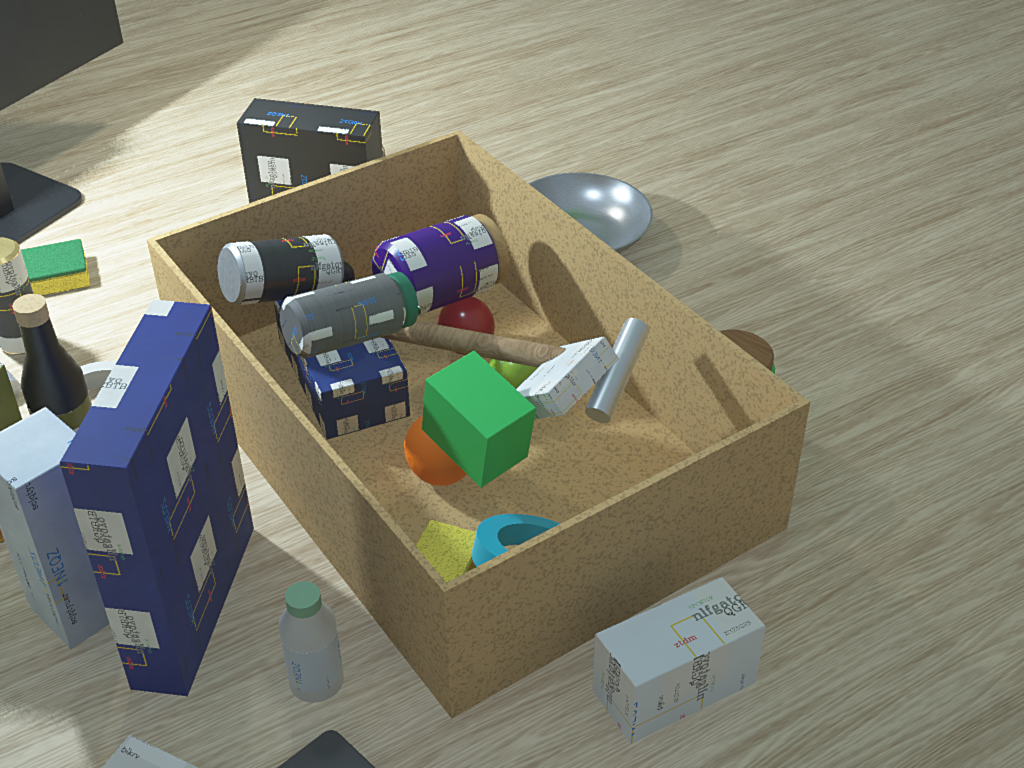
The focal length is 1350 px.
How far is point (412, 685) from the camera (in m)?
1.22
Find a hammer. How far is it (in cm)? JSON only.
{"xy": [537, 355], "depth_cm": 136.9}
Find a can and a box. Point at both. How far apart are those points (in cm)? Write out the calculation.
Can: at (278, 268), depth ≈ 143.1 cm
Box: at (162, 495), depth ≈ 110.5 cm
Difference across the image ≈ 21.6 cm
Depth difference = 143.1 - 110.5 = 32.6 cm
Total distance = √(difference across the image² + depth difference²) = √(21.6² + 32.6²) = 39.1 cm
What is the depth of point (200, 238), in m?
1.49
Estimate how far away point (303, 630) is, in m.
1.15
